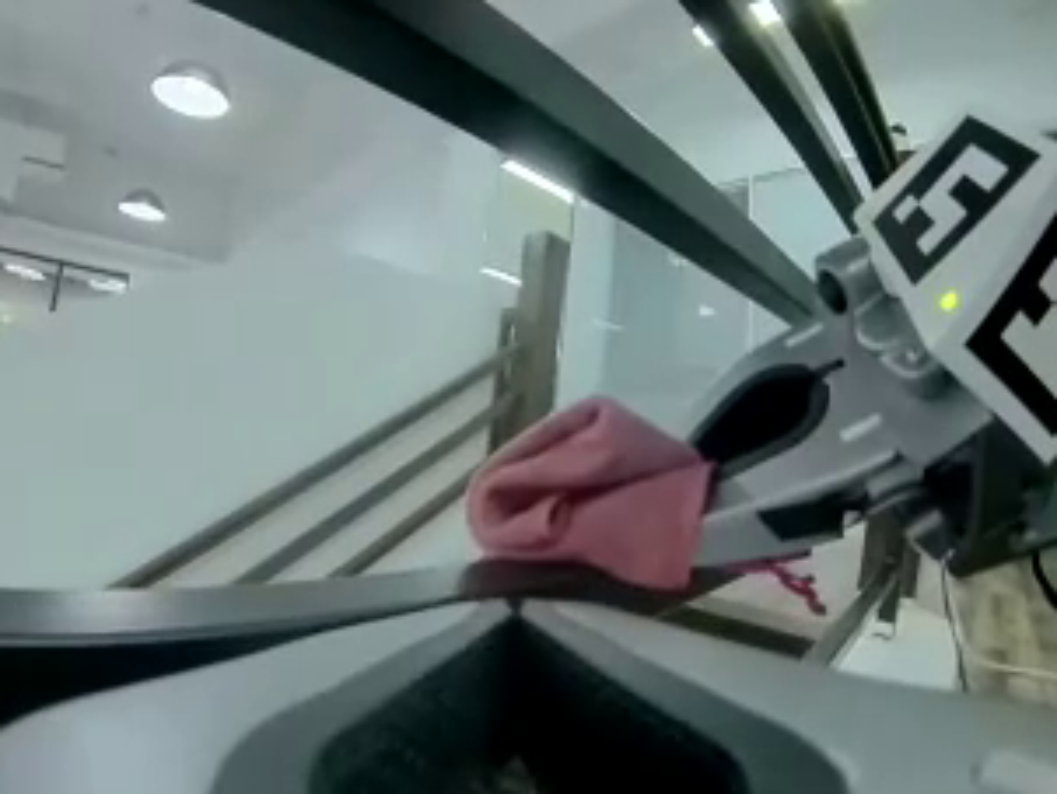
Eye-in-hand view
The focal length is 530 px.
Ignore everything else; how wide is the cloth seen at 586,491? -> about 60 millimeters
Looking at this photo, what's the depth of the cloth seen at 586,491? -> about 184 millimeters
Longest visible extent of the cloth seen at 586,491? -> about 84 millimeters
